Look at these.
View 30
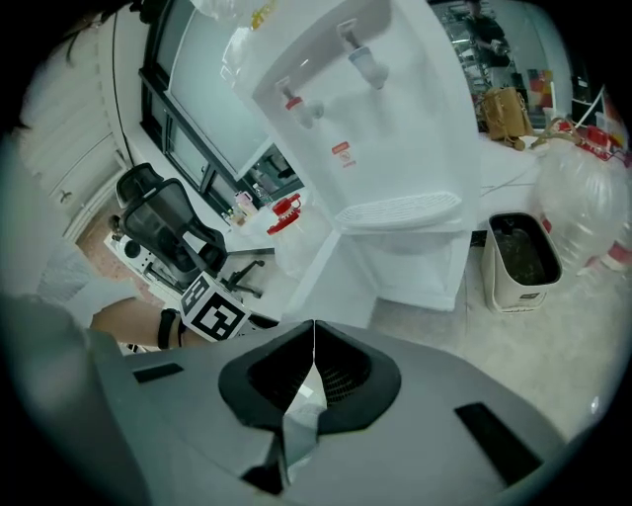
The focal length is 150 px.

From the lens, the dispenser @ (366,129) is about 18.2 cm away.
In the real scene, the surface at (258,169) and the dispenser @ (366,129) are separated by 140.0 cm, point to point.
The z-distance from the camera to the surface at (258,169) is 128.6 cm.
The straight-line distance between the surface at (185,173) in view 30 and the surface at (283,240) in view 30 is 228.9 cm.
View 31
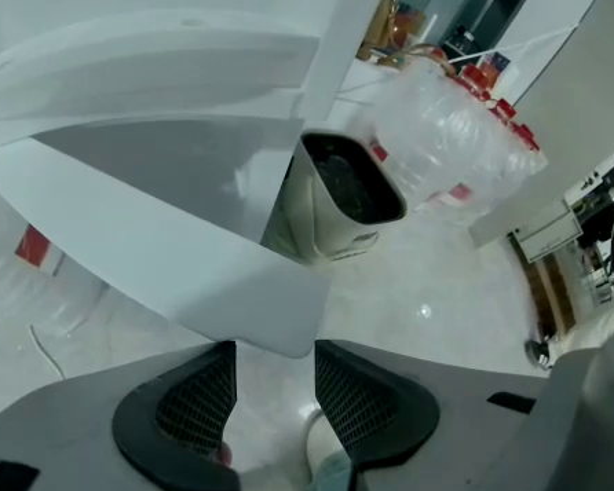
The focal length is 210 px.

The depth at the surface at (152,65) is 6.4 cm.
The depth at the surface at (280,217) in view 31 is 56.6 cm.
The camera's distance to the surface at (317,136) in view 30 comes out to 22.4 cm.
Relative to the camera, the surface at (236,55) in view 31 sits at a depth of 7.9 cm.
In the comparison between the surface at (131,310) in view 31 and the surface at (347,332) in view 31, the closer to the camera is the surface at (131,310) in view 31.
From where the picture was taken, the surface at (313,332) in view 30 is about 10.0 cm away.
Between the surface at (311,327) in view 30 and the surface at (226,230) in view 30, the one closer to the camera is the surface at (311,327) in view 30.
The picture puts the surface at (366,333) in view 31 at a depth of 52.1 cm.
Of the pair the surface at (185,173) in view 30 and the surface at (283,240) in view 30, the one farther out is the surface at (185,173) in view 30.
